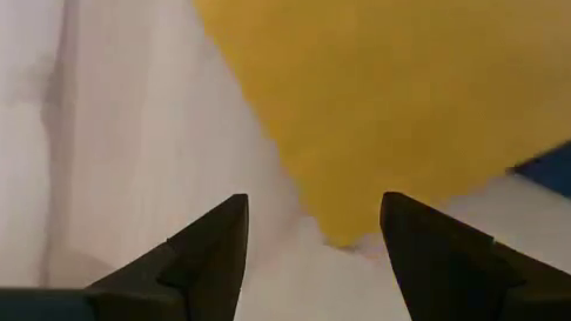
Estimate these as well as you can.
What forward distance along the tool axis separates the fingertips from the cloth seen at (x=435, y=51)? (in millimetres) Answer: 28 millimetres along the approach axis.
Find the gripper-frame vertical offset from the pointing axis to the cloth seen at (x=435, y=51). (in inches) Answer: Shift 1.7 inches up.
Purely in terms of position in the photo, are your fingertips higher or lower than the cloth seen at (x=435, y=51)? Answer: The fingertips are lower in the photo.
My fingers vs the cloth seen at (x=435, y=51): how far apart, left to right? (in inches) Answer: Close to 1.5 inches to the right.
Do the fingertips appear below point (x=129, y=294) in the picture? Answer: No.
